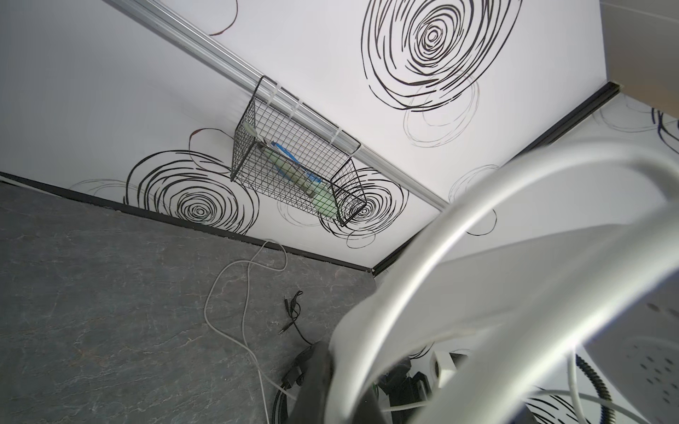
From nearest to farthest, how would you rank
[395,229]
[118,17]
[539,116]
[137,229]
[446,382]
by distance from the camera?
[446,382]
[118,17]
[137,229]
[539,116]
[395,229]

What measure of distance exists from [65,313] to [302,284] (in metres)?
0.51

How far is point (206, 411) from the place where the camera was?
440 millimetres

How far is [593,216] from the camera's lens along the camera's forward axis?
2.058ft

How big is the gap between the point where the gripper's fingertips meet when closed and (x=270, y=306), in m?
0.61

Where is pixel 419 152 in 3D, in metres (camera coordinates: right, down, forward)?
(0.240, -0.171, 0.688)

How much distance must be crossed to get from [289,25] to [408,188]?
0.51 meters

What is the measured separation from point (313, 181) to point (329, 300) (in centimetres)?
45.9

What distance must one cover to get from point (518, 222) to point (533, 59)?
1.406 feet

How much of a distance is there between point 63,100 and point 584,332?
2.346 ft

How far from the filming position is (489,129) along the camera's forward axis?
68.1 cm

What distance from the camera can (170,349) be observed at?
1.509ft

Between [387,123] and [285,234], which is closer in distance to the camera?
[387,123]

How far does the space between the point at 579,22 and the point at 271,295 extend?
37.35 inches

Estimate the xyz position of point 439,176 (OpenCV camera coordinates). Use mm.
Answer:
(338, -120, 778)

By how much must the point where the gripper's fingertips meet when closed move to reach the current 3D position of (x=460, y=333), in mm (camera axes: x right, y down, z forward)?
(46, -11, -7)

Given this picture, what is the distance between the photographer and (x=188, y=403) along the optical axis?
0.43 meters

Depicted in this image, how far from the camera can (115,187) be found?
558mm

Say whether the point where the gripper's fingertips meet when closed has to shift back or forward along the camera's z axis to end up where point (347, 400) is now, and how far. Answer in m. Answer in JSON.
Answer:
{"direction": "back", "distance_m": 0.026}

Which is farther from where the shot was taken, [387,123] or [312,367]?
[387,123]

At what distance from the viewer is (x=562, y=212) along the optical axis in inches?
26.66

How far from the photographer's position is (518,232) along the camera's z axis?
0.75m

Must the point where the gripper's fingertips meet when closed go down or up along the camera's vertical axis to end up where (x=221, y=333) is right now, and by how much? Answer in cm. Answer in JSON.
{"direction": "down", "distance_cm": 19.5}

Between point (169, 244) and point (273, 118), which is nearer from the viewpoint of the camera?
point (273, 118)

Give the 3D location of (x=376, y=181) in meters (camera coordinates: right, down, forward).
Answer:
(0.122, -0.100, 0.739)

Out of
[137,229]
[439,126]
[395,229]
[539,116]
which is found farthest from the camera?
[395,229]

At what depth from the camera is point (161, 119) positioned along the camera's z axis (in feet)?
1.61
